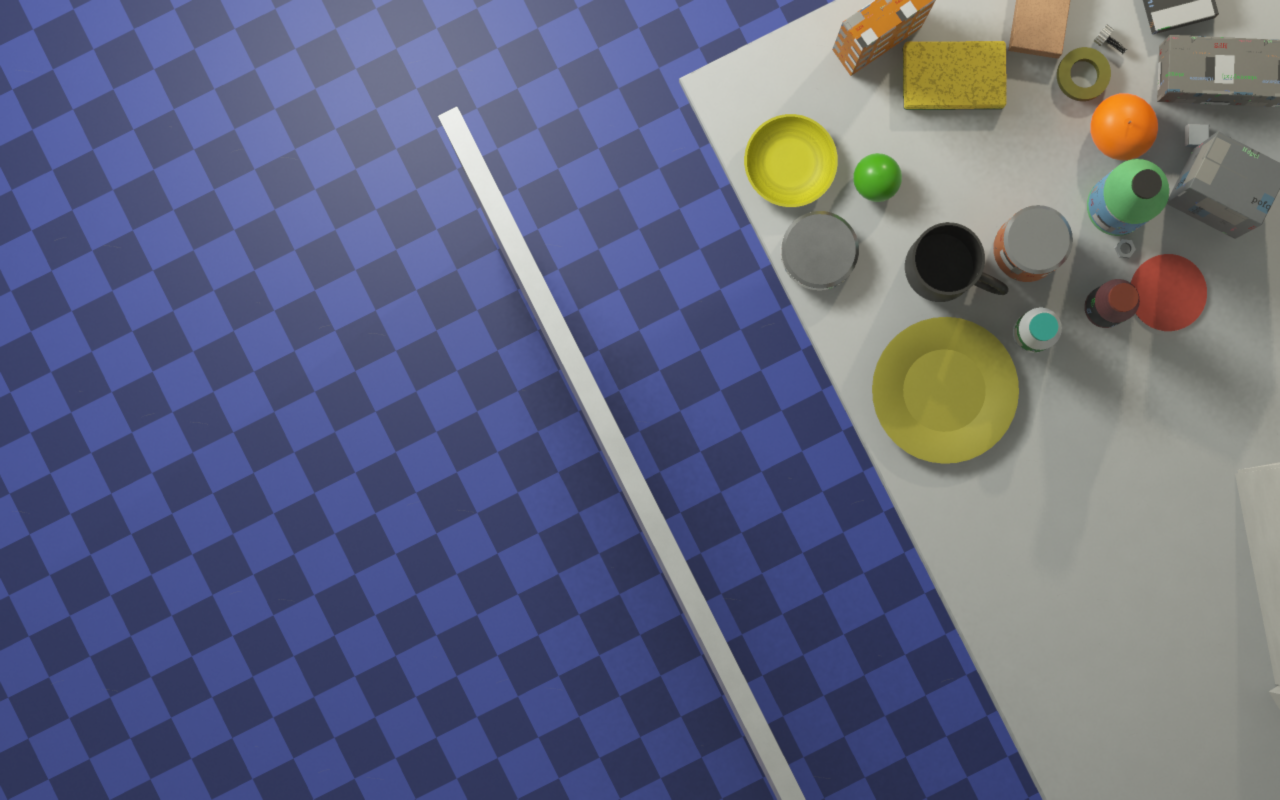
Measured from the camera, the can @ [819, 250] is 3.49 meters away.
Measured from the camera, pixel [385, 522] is 4.15 meters away.
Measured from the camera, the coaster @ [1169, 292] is 3.51 meters away.
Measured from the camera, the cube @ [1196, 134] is 3.50 meters away.
